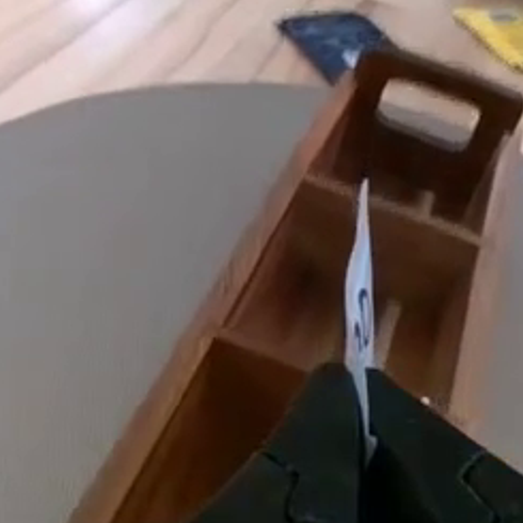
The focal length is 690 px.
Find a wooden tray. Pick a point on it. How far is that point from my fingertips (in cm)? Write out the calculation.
Where the fingertips would meet: at (353, 404), depth: about 11.0 cm
Wooden tray: at (191, 449), depth: about 18.5 cm
Forward = object depth - fingertip depth = 18.5 - 11.0 = 7.5 cm
Right of the fingertips: about -3.6 cm
Down from the fingertips: about 2.5 cm
Total distance = sqrt(forward^2 + right^2 + down^2) = sqrt(7.5^2 + (-3.6)^2 + 2.5^2) = 8.7 cm
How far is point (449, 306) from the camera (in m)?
0.239
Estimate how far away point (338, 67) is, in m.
0.387
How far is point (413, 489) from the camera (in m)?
0.069
